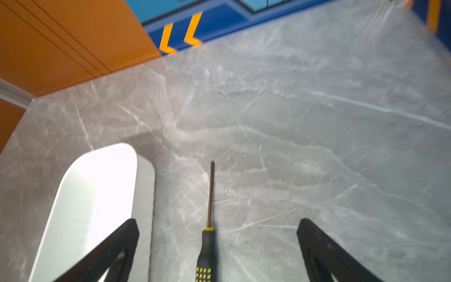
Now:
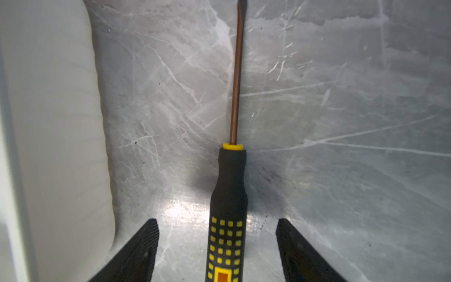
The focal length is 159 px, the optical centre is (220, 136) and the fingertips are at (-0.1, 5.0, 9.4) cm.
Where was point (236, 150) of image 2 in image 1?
[210, 231]
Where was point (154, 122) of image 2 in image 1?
[175, 219]
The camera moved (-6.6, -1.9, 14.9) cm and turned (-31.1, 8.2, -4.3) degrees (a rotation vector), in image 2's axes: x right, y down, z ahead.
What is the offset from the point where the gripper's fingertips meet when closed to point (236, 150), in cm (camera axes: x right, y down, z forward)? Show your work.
Match in image 1: (210, 231)
Lens distortion: small
Without the rotation = (210, 231) rotated by (31.1, -8.2, 4.3) degrees = (186, 134)
Parallax in x = 186 - 236 = -50 px
Pixels from centre = 186 - 220 = -34 px
Depth = (focal length * move right - pixels from centre * move ahead) / parallax = (159 * (-6.6) - (-34) * 14.9) / (-50) = (-1049.4 - (-506.6)) / (-50) = -542.8 / (-50) = 10.9 cm
Right of the camera = (x - centre x) * depth / focal length = (236 - 220) * 10.9 / 159 = 1.1 cm
Down from the camera = (y - centre y) * depth / focal length = (150 - 136) * 10.9 / 159 = 1.0 cm
Offset = (right, down, depth) - fingertips = (1.1, 1.0, 10.9) - (-0.1, 5.0, 9.4) = (1.2, -4.0, 1.5) cm
Would closing now pinch that exact spot? no
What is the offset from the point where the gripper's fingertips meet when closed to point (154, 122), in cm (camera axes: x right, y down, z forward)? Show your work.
Match in image 1: (175, 219)
Lens distortion: small
Without the rotation = (175, 219) rotated by (31.1, -8.2, 4.3) degrees = (153, 124)
Parallax in y = 124 - 122 = 2 px, too small to triangulate
Estimated depth ≈ 12.4 cm
Right of the camera = (x - centre x) * depth / focal length = (154 - 220) * 12.4 / 159 = -5.1 cm
Down from the camera = (y - centre y) * depth / focal length = (122 - 136) * 12.4 / 159 = -1.1 cm
Offset = (right, down, depth) - fingertips = (-5.1, -1.1, 12.4) - (-0.1, 5.0, 9.4) = (-5.0, -6.1, 3.0) cm
Would closing now pinch that exact spot? no
